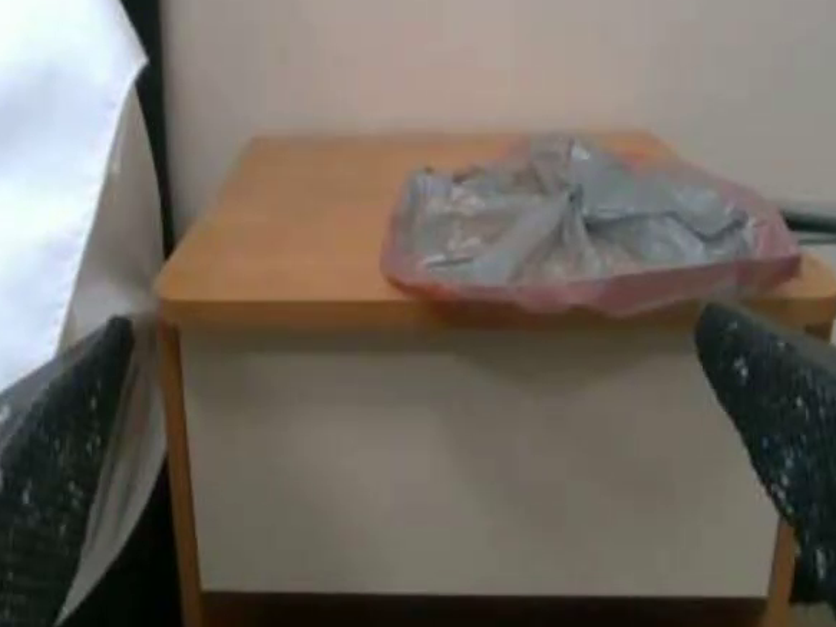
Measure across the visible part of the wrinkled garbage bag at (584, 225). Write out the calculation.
Real size ≈ 23.8 cm
Edges: (394, 214), (792, 237)
Size in pixels = √((792 − 394)² + (237 − 214)²) = 399 px
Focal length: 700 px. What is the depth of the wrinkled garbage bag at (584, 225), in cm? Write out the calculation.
Depth = focal length × real size / size in pixels = 700 × 23.8 / 399 = 41.8 cm
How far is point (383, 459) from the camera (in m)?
0.442
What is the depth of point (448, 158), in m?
0.616
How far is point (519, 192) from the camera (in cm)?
51.7
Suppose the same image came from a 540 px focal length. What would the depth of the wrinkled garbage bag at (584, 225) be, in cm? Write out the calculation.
Depth = focal length × real size / size in pixels = 540 × 23.8 / 399 = 32.2 cm
